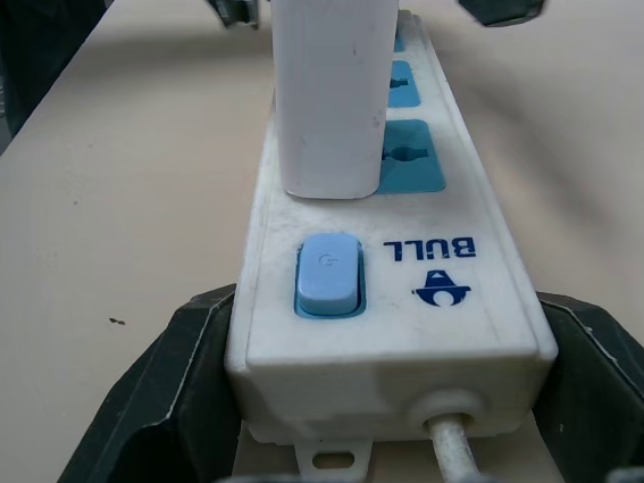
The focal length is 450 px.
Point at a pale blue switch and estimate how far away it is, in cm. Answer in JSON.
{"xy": [328, 272], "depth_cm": 7.9}
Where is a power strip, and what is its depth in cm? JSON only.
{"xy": [444, 332], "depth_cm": 7.3}
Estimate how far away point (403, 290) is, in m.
0.080
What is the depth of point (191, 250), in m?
0.130
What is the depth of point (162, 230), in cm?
13.6
